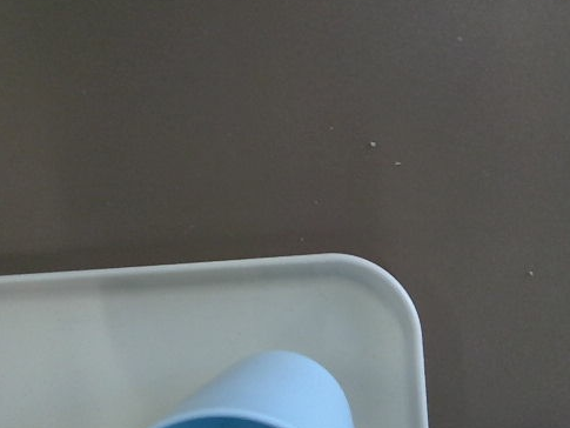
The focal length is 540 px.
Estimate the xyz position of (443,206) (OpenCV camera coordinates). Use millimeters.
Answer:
(65, -3, 220)

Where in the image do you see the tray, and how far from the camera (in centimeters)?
[174, 311], 23.7 centimeters

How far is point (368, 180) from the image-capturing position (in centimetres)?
22.5

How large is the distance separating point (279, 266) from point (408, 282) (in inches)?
2.14

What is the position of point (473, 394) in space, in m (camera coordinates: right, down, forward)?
(0.078, 0.075, 0.219)

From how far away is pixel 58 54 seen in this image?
0.245 m

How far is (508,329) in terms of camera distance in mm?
217

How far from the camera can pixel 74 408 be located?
0.805 ft

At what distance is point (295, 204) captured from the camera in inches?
9.04

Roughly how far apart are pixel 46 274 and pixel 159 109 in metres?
0.087

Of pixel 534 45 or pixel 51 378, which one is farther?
pixel 51 378

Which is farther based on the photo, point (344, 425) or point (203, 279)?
point (203, 279)

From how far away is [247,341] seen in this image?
0.762ft

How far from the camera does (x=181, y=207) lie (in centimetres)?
23.8

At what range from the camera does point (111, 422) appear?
0.797 feet

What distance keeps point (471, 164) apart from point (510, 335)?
72mm

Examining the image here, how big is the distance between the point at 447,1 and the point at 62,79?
16.7 cm
